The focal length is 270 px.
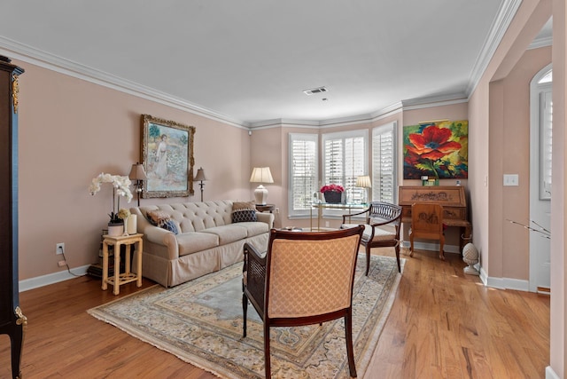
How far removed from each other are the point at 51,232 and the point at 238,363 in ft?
9.55

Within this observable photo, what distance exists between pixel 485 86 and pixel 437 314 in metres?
2.68

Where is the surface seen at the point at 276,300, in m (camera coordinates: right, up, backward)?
(-0.04, -0.66, -1.62)

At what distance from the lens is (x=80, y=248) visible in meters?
3.48

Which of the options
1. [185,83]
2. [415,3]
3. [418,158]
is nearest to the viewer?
[415,3]

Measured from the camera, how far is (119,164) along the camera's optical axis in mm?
3900

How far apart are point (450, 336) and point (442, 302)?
687mm

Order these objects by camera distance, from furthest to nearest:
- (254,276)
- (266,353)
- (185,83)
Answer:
(185,83), (254,276), (266,353)

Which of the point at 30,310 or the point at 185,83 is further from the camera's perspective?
the point at 185,83

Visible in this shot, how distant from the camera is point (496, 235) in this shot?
308 cm

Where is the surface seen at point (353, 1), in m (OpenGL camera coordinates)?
(0.58, 1.54, -2.20)

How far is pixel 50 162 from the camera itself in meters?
3.17

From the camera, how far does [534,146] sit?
2.91m

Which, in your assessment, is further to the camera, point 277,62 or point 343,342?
point 277,62

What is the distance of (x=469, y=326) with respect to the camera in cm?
227

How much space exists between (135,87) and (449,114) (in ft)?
16.7

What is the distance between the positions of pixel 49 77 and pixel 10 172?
2.40 m

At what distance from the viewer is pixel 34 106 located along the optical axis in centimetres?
304

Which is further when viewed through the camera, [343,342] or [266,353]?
[343,342]

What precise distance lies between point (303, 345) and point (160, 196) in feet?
11.3

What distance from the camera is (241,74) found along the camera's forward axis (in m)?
3.66

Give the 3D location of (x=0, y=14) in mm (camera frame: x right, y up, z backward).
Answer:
(-2521, 1554, -2398)

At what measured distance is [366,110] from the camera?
5.52 meters
